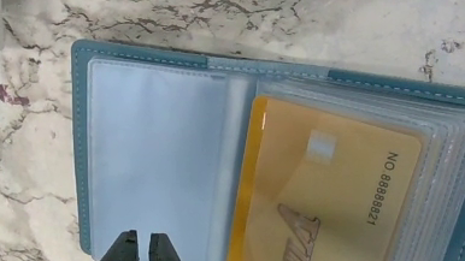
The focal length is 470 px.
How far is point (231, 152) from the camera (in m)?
0.176
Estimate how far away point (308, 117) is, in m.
0.149
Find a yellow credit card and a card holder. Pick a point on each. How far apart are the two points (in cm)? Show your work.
Yellow credit card: pixel (325, 178), depth ≈ 15.2 cm
Card holder: pixel (163, 118), depth ≈ 17.9 cm
Gap across the image ≈ 5.7 cm
Depth gap = 17.9 − 15.2 = 2.7 cm
Straight-line distance = √(gap across the image² + depth gap²) = √(5.7² + 2.7²) = 6.3 cm
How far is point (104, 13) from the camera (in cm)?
19.8
